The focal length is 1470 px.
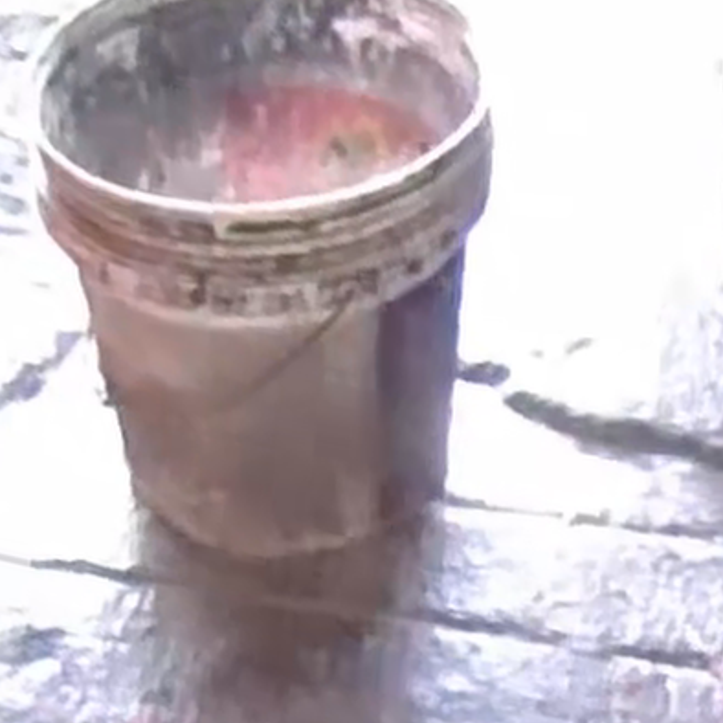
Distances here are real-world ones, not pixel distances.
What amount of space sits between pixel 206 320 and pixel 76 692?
0.268 m

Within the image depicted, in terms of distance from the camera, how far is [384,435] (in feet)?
3.230

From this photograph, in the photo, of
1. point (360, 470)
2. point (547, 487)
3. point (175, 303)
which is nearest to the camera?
point (175, 303)

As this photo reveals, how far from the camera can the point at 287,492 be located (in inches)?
38.77

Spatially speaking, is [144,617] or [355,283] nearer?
[355,283]

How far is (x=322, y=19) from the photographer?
103.6 centimetres

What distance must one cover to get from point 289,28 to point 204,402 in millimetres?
281

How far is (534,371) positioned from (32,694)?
475mm

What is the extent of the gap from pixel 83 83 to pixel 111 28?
0.040m

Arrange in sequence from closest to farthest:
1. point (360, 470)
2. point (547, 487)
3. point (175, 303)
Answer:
point (175, 303) < point (360, 470) < point (547, 487)

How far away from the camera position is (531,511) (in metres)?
1.065

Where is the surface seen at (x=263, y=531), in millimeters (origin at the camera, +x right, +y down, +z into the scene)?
(-69, 118, 1021)

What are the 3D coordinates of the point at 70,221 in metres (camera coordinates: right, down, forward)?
(-0.170, -0.081, 0.867)

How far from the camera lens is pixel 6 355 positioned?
117.5 cm

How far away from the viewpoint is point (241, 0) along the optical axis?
1.026m

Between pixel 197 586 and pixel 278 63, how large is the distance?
14.51 inches

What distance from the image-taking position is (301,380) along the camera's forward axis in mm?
902

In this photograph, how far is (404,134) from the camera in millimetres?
1081

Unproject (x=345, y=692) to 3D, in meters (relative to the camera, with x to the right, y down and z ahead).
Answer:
(-0.010, 0.213, 0.936)

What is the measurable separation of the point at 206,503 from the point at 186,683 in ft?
0.427

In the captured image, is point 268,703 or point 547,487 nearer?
point 268,703

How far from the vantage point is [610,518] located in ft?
3.448

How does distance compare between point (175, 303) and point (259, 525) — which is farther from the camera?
point (259, 525)
